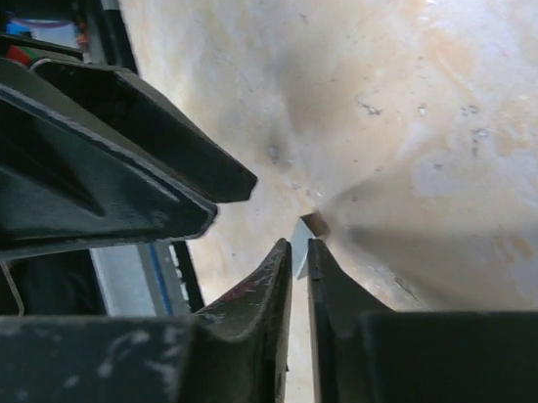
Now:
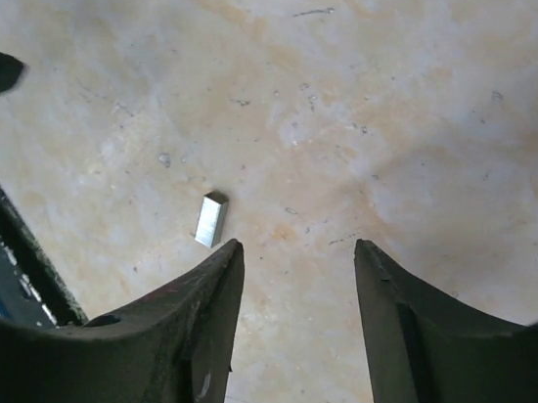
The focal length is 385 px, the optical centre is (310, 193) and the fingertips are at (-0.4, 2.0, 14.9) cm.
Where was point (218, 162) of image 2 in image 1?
[327, 180]
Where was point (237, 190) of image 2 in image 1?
[341, 223]
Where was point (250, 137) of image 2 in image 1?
[372, 162]
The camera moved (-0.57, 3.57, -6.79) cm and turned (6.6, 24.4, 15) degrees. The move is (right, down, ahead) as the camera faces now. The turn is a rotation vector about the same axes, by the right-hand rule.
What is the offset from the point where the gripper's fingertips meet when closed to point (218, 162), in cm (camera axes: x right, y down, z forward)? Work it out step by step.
Same point in image 1: (327, 180)
Lens distortion: small
Without the rotation = (327, 180) rotated by (-6.6, -24.4, -15) degrees = (159, 244)
Shift in y = 244 − 162 = 82 px
Pixels from centre = 244 − 193 = 51 px
Depth = (focal length × move down − pixels from centre × move ahead) ÷ shift = (385 × 3.57 − 51 × (-6.79)) ÷ 82 = (1374.45 − (-346.29)) ÷ 82 = 1720.74 ÷ 82 = 21.0 cm
Right of the camera = (x − centre x) × depth ÷ focal length = (218 − 310) × 21.0 ÷ 385 = -5.0 cm
Down from the camera = (y − centre y) × depth ÷ focal length = (162 − 193) × 21.0 ÷ 385 = -1.7 cm
Offset = (right, down, depth) − fingertips = (-5.0, -1.7, 21.0) − (-0.4, 2.0, 14.9) = (-4.6, -3.7, 6.1) cm
Between the fingers? no
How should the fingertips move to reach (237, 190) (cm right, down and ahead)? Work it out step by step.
Same point in image 1: (341, 223)
Lens distortion: small
Without the rotation = (341, 223) rotated by (-6.6, -24.4, -15) degrees = (186, 284)
Shift in y = 284 − 190 = 94 px
Pixels from centre = 284 − 193 = 91 px
Depth = (focal length × move down − pixels from centre × move ahead) ÷ shift = (385 × 3.57 − 91 × (-6.79)) ÷ 94 = (1374.45 − (-617.89)) ÷ 94 = 1992.34 ÷ 94 = 21.2 cm
Right of the camera = (x − centre x) × depth ÷ focal length = (237 − 310) × 21.2 ÷ 385 = -4.0 cm
Down from the camera = (y − centre y) × depth ÷ focal length = (190 − 193) × 21.2 ÷ 385 = -0.2 cm
Offset = (right, down, depth) − fingertips = (-4.0, -0.2, 21.2) − (-0.4, 2.0, 14.9) = (-3.6, -2.2, 6.3) cm
Between the fingers? no
